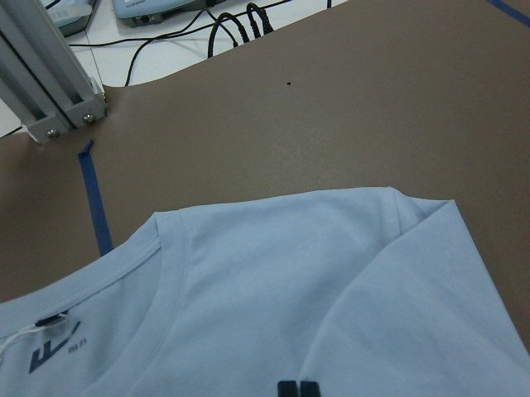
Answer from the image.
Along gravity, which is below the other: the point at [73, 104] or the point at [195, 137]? the point at [195, 137]
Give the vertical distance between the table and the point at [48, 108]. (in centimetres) 3.4 centimeters
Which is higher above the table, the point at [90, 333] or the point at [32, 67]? the point at [32, 67]
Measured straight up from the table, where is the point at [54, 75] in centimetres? 5.7 centimeters
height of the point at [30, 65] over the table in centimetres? 7.3 centimeters
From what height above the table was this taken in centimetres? 22.9 centimeters
